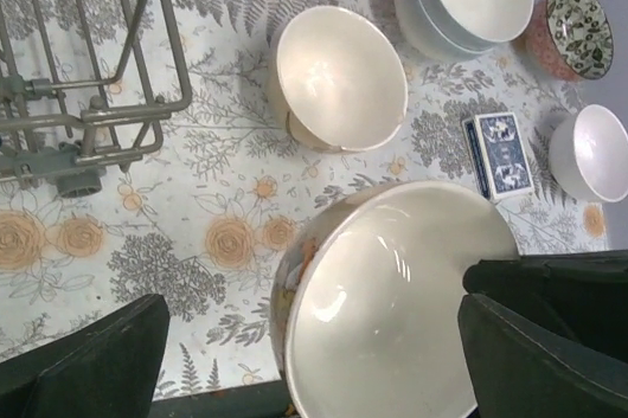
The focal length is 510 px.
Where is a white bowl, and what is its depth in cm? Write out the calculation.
Position in the image: (591, 155)
Endpoints: (591, 105), (591, 200)
Apparent span = 200 - 105 = 95 px
True span: about 10.9 cm
Distance = focal length * true span / apparent span = 510 * 10.9 / 95 = 58.5 cm
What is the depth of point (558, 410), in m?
0.088
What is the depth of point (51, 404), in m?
0.084
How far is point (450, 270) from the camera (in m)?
0.240
